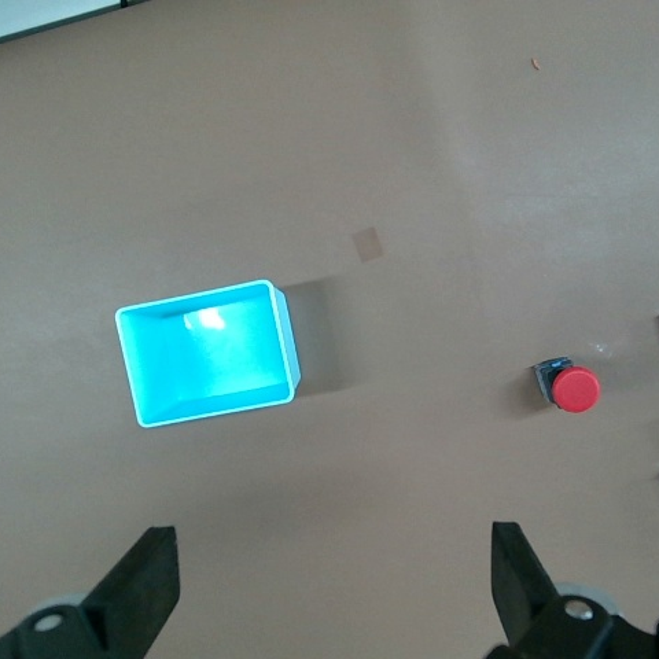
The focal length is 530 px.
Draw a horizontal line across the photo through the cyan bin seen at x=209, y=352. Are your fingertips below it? Yes.
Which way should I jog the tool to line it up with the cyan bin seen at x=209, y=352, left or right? The answer is left.
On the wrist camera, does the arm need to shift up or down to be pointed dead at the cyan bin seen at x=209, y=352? I'd say up.
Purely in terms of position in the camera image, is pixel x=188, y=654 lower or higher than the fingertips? Pixel x=188, y=654 is lower in the camera image.
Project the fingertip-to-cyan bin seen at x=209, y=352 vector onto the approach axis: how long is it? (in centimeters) About 36.9 centimeters along the axis.
